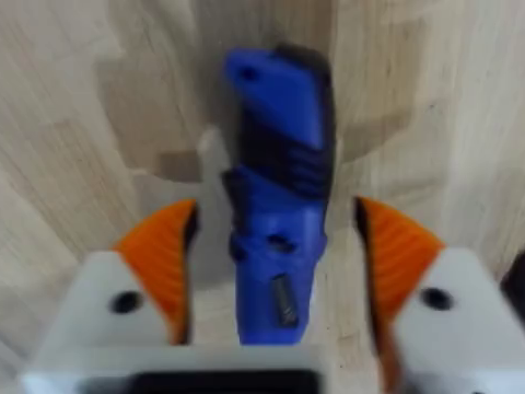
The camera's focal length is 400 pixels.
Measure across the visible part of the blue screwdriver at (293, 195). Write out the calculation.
Real size ~ 4.9 cm
Edge pixels: (228, 193), (329, 197)
Size in the image = sqrt((329 - 228)**2 + (197 - 193)**2) = 101 px
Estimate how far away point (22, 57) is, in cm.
16.8
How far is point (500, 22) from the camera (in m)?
0.192
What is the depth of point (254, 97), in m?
0.178
